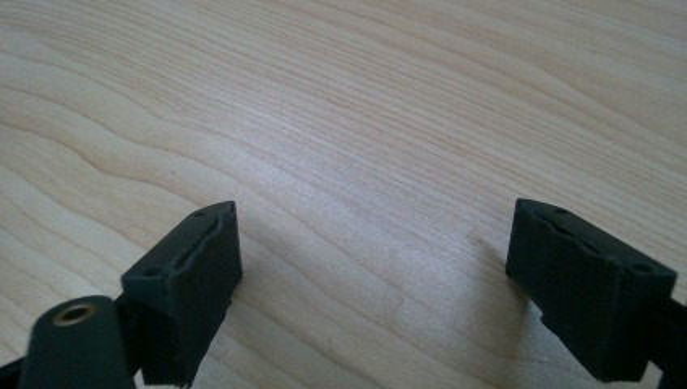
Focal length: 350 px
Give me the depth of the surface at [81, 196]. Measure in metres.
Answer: The surface at [81, 196] lies at roughly 0.116 m from the camera.
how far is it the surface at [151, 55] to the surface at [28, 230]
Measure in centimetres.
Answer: In the real scene, the surface at [151, 55] and the surface at [28, 230] are separated by 8.2 cm, point to point.
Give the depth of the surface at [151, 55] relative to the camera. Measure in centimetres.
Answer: Relative to the camera, the surface at [151, 55] sits at a depth of 14.8 cm.
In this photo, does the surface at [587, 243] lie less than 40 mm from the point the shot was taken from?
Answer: no
